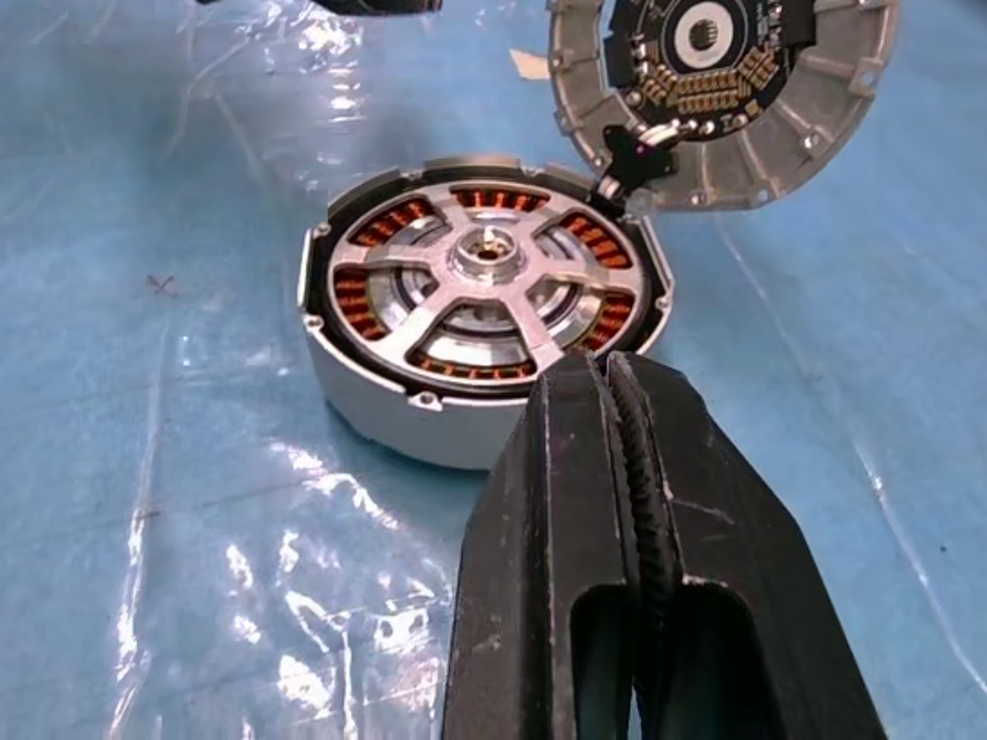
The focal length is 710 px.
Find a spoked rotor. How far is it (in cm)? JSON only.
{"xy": [481, 285], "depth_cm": 17.2}
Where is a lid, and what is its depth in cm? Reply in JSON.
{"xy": [724, 38], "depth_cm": 17.4}
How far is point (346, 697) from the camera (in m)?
0.143
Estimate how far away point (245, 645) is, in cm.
14.8
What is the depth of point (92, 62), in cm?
30.9
